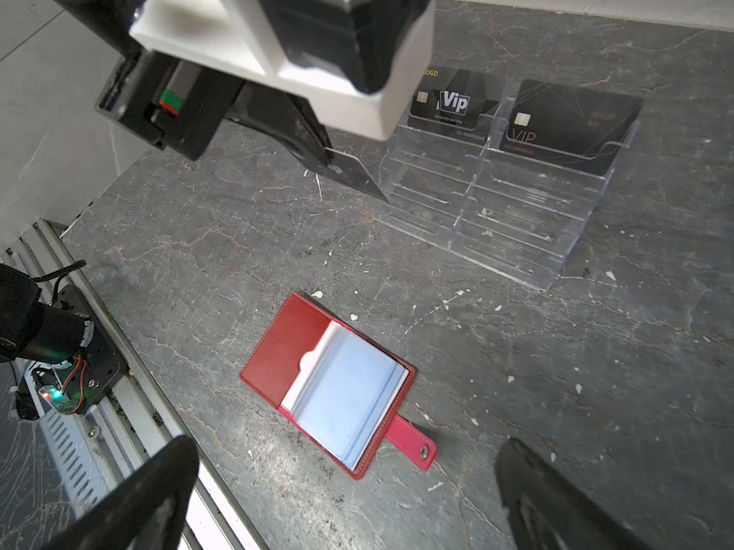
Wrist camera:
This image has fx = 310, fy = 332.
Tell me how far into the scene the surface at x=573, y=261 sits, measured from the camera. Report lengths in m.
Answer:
0.312 m
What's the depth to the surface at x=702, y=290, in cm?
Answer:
28.0 cm
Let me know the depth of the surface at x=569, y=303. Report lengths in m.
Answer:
0.297 m
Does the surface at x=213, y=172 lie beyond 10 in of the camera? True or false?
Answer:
true
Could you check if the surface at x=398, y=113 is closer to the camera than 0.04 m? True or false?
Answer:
false
